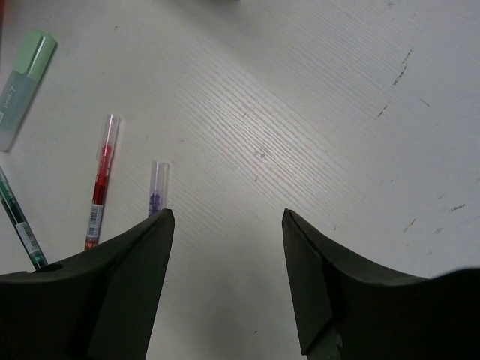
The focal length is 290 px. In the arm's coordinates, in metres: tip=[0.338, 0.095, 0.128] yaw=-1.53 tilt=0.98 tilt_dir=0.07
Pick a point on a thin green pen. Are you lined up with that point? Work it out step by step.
Thin green pen: at (9, 202)
Where the gripper would land if lowered vertically: (239, 215)
Error right in the image ≈ -0.215 m
Error up in the image ≈ 0.011 m
Image right, in the arm's axes = (cos(yaw), sin(yaw)) = (cos(-1.53), sin(-1.53)) = (0.041, -0.999)
Image up, in the arm's axes = (-sin(yaw), cos(yaw)) = (0.999, 0.041)
Move = error right × image right + error up × image up = -0.215 × (0.041, -0.999) + 0.011 × (0.999, 0.041) = (0.002, 0.215) m
Target = tip + move = (0.338, 0.095) + (0.002, 0.215) = (0.340, 0.310) m
Distance to move = √(0.002² + 0.215²) = 0.215 m
Lined up (within 0.02 m)? 0.215 ≥ 0.02, so no
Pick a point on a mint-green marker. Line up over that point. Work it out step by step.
Mint-green marker: at (37, 48)
Where the gripper would land if lowered vertically: (239, 215)
Error right in the image ≈ -0.189 m
Error up in the image ≈ 0.154 m
Image right, in the arm's axes = (cos(yaw), sin(yaw)) = (cos(-1.53), sin(-1.53)) = (0.041, -0.999)
Image up, in the arm's axes = (-sin(yaw), cos(yaw)) = (0.999, 0.041)
Move = error right × image right + error up × image up = -0.189 × (0.041, -0.999) + 0.154 × (0.999, 0.041) = (0.146, 0.195) m
Target = tip + move = (0.338, 0.095) + (0.146, 0.195) = (0.484, 0.290) m
Distance to move = √(0.146² + 0.195²) = 0.244 m
Lined up before the move (within 0.02 m)? 0.244 ≥ 0.02, so no
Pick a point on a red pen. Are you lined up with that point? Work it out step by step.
Red pen: at (112, 121)
Where the gripper would land if lowered vertically: (239, 215)
Error right in the image ≈ -0.120 m
Error up in the image ≈ 0.086 m
Image right, in the arm's axes = (cos(yaw), sin(yaw)) = (cos(-1.53), sin(-1.53)) = (0.041, -0.999)
Image up, in the arm's axes = (-sin(yaw), cos(yaw)) = (0.999, 0.041)
Move = error right × image right + error up × image up = -0.120 × (0.041, -0.999) + 0.086 × (0.999, 0.041) = (0.081, 0.123) m
Target = tip + move = (0.338, 0.095) + (0.081, 0.123) = (0.419, 0.218) m
Distance to move = √(0.081² + 0.123²) = 0.147 m
Lined up (within 0.02 m)? 0.147 ≥ 0.02, so no
